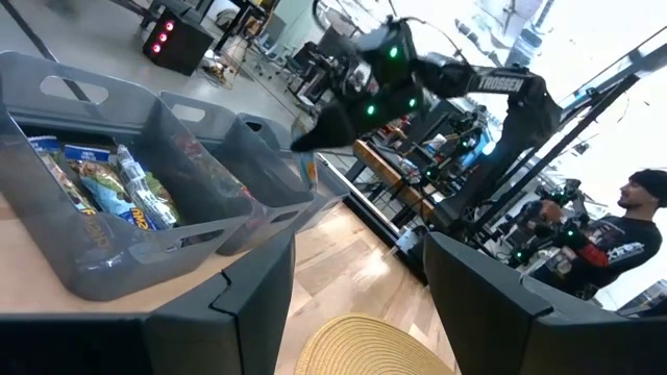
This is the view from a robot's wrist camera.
The extra depth of pixel (615,174) over pixel (364,307) is 274 centimeters.
For pixel (296,157) versus pixel (355,315), closer to the camera is pixel (355,315).
In camera coordinates, pixel (76,81) has a depth of 32 centimeters.
The segment joining pixel (351,284) and pixel (274,165) has a length of 21 centimeters.
From the lens, pixel (351,284) is about 52 centimeters away.
